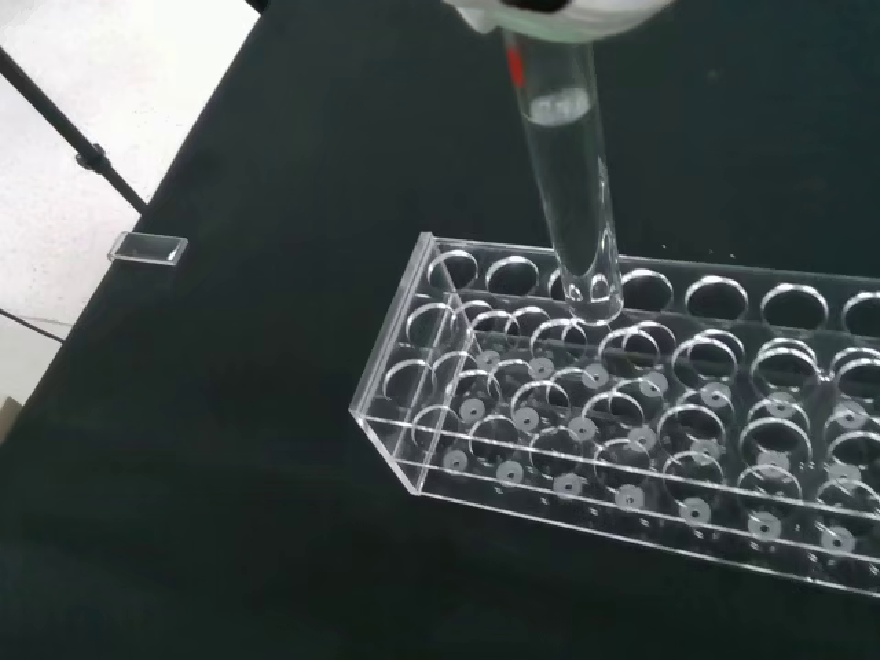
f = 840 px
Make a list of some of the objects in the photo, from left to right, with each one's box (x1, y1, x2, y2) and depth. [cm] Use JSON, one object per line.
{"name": "black tripod stand", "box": [0, 48, 147, 213], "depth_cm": 110.6}
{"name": "small clear plastic tray", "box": [351, 234, 880, 595], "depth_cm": 31.9}

